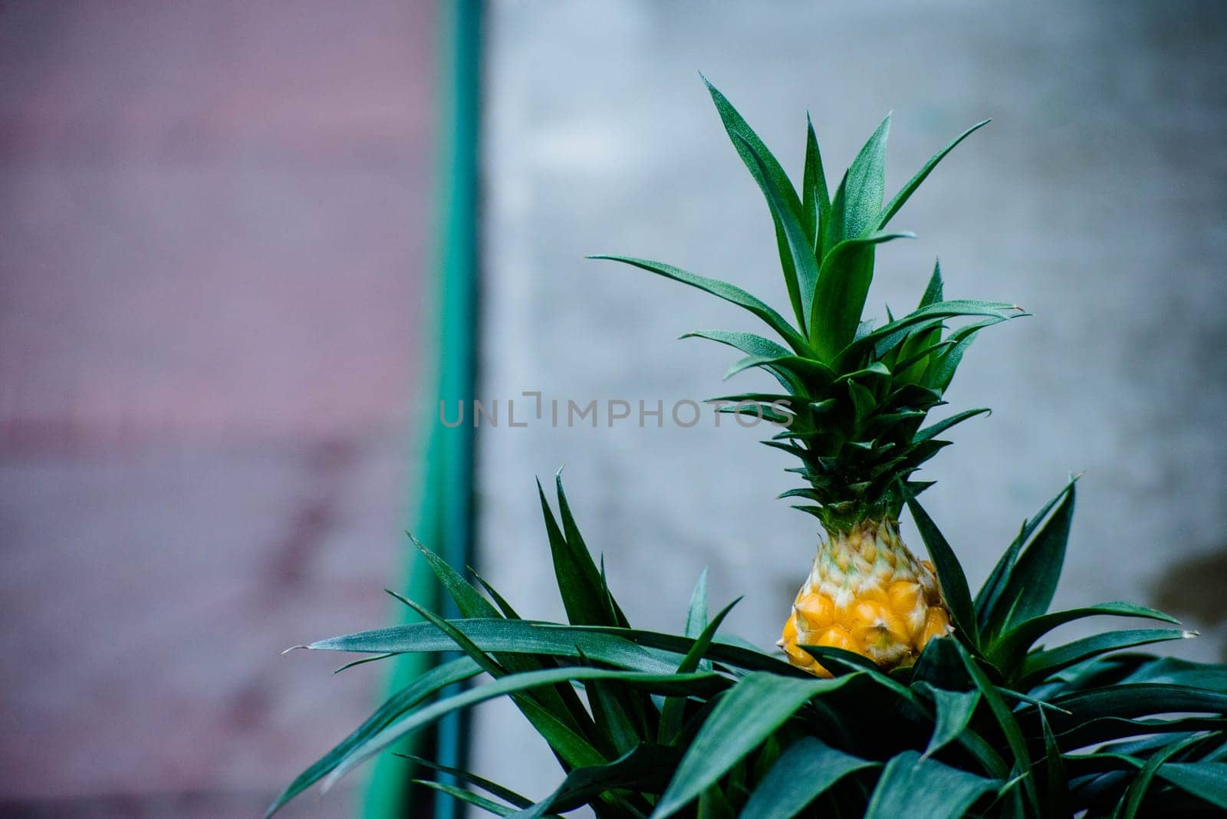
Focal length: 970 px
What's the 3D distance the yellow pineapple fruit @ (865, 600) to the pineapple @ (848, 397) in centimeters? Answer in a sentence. Taking depth into account, the yellow pineapple fruit @ (865, 600) and the pineapple @ (848, 397) are 11.0 cm apart.
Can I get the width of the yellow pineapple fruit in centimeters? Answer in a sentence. The true width of the yellow pineapple fruit is 7.8 cm.
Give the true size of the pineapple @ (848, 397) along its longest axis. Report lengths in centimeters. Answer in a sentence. At full length, the pineapple @ (848, 397) measures close to 30.3 cm.
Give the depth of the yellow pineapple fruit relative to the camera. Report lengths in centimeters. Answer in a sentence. Relative to the camera, the yellow pineapple fruit sits at a depth of 52.2 cm.
